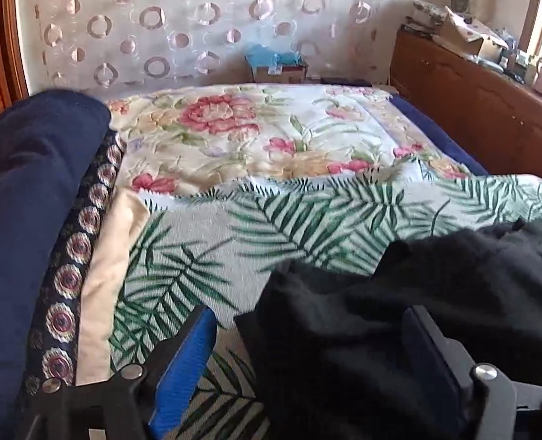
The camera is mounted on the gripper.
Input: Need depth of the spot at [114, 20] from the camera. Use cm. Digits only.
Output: 128.9
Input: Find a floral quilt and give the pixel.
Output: [242, 139]
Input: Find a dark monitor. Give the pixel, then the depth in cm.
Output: No dark monitor visible.
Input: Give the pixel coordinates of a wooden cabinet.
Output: [515, 119]
